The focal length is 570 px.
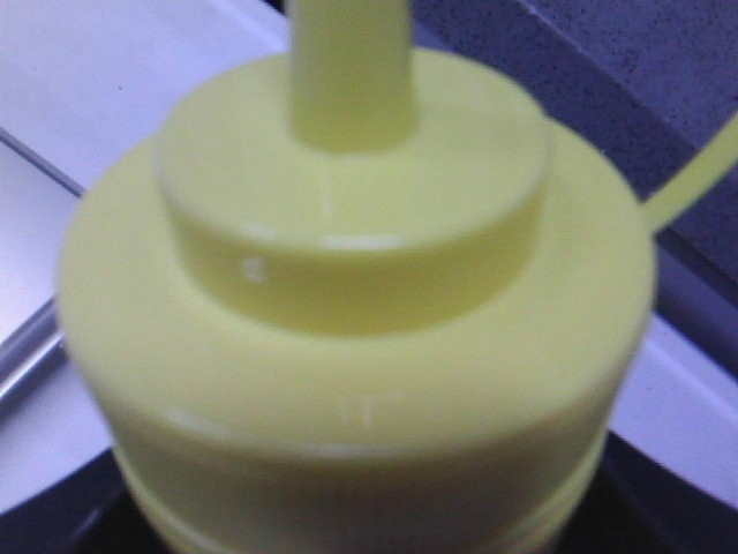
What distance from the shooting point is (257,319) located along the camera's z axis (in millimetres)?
56

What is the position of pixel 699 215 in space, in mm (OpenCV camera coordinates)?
(151, -22, 259)

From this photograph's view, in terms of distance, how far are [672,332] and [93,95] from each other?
1.076 feet

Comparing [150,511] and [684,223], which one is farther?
[684,223]

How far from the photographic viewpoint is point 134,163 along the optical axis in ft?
0.23

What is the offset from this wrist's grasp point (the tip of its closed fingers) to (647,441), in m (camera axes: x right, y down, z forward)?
(0.143, 0.060, 0.180)

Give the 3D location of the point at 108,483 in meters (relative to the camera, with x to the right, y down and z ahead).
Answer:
(-0.029, 0.025, 0.066)

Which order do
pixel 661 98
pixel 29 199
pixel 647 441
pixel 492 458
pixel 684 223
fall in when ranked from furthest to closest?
pixel 647 441, pixel 684 223, pixel 661 98, pixel 29 199, pixel 492 458

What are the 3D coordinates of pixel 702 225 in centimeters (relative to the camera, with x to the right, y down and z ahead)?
(15.4, -1.7, 26.2)

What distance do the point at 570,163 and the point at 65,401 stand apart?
0.21 meters

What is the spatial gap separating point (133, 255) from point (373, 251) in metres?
0.03

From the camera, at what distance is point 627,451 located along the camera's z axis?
72 mm

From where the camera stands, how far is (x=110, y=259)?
6.1 cm

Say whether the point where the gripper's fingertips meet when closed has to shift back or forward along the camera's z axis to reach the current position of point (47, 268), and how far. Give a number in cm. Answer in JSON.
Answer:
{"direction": "forward", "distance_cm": 7.5}

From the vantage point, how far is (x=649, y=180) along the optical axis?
260mm

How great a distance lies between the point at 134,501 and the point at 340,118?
4.9 centimetres

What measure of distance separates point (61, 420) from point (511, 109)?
0.674 feet

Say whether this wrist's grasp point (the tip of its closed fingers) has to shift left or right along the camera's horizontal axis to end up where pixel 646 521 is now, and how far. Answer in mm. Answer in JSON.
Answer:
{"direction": "right", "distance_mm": 26}

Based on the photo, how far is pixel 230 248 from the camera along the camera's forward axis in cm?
5.4

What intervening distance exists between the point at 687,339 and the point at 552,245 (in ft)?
1.07

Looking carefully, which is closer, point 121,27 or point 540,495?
point 540,495

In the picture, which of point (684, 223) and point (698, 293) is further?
point (698, 293)

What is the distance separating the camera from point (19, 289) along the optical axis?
0.611 ft

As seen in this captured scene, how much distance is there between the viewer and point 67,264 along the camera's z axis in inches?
2.49

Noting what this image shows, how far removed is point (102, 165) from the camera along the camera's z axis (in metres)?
0.25

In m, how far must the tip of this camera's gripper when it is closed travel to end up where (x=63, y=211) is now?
0.14

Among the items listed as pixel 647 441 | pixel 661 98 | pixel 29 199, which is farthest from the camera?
pixel 647 441
